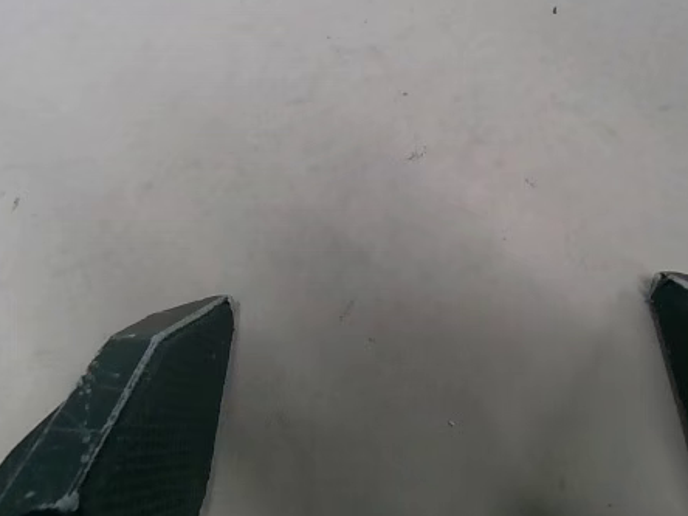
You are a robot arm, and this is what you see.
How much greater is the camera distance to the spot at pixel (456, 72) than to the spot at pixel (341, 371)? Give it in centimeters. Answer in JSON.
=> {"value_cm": 3.0}
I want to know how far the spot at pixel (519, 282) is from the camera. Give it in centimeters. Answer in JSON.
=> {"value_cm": 10.4}
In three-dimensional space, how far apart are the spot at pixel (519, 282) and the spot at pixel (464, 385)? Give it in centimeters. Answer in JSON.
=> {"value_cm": 2.1}
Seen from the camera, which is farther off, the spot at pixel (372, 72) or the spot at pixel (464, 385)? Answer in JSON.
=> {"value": "spot at pixel (372, 72)"}
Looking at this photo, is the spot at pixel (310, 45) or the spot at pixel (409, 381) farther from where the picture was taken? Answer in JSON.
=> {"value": "spot at pixel (310, 45)"}
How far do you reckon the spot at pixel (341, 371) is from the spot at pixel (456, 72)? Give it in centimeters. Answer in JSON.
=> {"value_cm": 6.9}
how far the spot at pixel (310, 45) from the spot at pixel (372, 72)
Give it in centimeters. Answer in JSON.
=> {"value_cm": 1.7}
